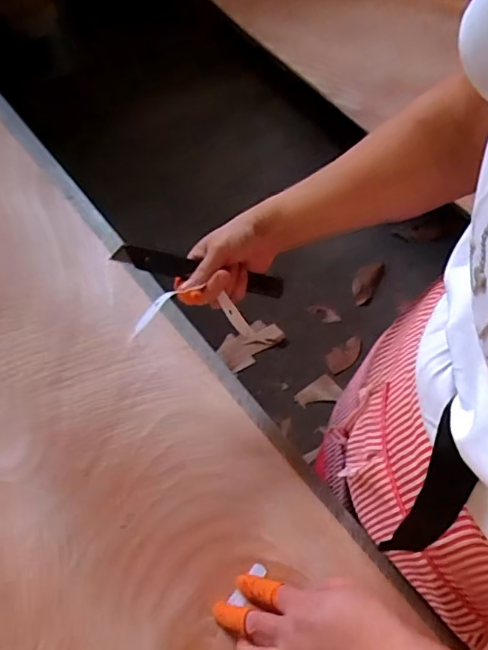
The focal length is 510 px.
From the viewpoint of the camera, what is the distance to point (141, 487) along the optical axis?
0.51 m

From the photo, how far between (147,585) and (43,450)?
18.1cm

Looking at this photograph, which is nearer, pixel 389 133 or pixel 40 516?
pixel 389 133

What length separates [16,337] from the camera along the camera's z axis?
62.5 cm

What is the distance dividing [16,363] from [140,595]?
0.30 m

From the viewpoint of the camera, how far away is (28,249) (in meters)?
0.71

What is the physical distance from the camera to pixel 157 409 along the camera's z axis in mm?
566

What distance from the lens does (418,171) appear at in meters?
0.44

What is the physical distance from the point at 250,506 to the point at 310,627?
14.2 centimetres

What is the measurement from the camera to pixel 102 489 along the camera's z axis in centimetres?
51.2

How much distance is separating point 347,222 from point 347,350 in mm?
976

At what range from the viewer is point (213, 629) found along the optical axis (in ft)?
1.43

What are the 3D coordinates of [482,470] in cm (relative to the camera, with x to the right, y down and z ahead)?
(12.0, 7.3, 25.0)

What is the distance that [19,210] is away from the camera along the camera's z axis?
75.1cm

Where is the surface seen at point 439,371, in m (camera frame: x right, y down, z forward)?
(0.125, 0.030, 0.322)

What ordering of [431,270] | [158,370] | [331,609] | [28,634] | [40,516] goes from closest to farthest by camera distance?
[331,609]
[28,634]
[40,516]
[158,370]
[431,270]

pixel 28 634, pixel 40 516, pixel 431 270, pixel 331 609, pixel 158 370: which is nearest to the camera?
pixel 331 609

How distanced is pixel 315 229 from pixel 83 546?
374 millimetres

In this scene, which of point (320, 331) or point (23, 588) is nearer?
point (23, 588)

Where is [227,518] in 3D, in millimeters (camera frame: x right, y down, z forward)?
(-16, 192, 497)

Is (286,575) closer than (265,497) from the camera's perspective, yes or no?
Yes

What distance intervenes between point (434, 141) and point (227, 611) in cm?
42.9

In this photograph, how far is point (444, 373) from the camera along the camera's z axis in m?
0.32
